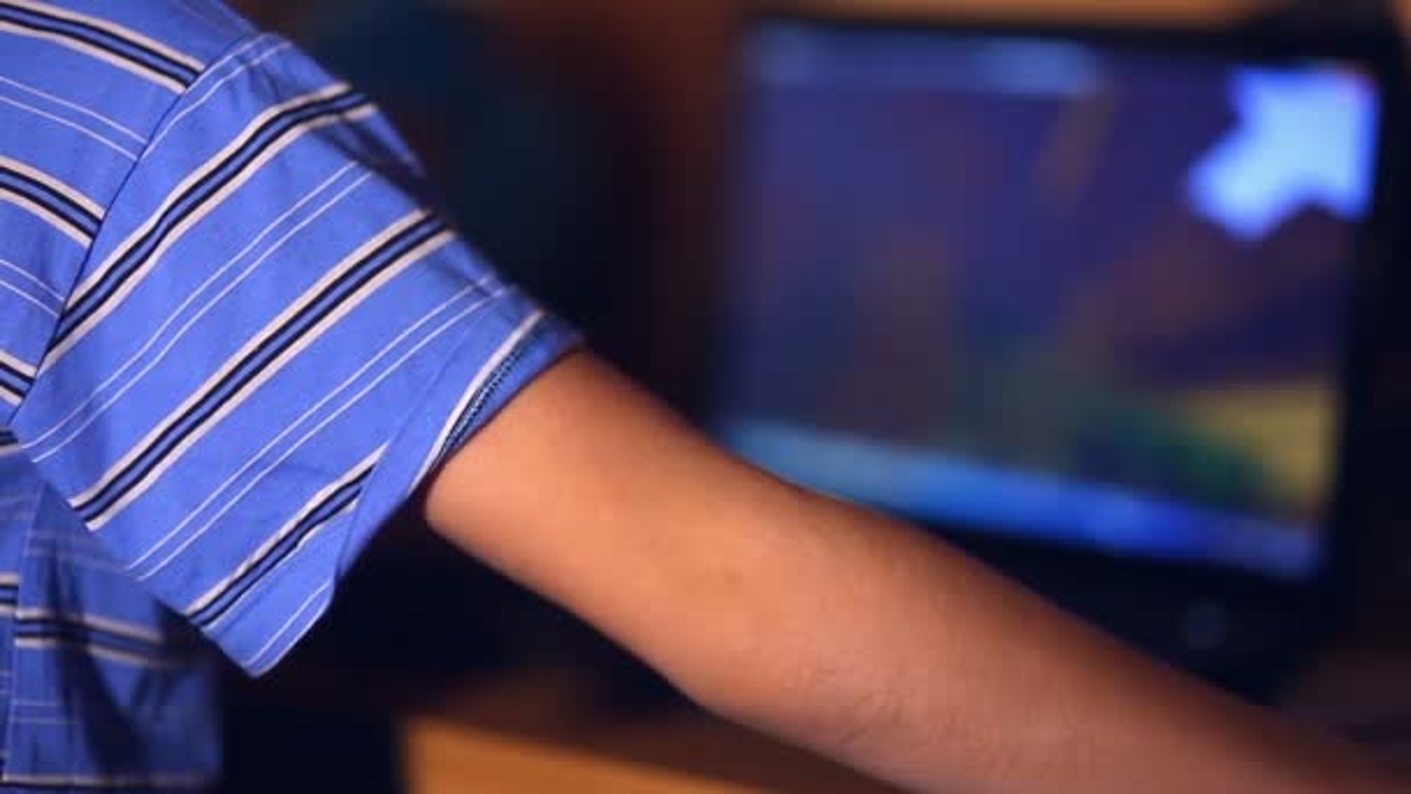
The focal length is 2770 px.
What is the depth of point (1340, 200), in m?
1.53
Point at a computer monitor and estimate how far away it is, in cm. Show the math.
Position in the image: (1052, 282)
Edge pixels: (727, 226), (1354, 333)
Size in the image = √((1354 − 727)² + (333 − 226)²) = 636 px
Real size ≈ 38.0 cm
Depth = focal length × real size ÷ size in the image = 2770 × 38.0 ÷ 636 = 165.5 cm
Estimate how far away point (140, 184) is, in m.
1.13
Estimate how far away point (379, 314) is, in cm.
112.0
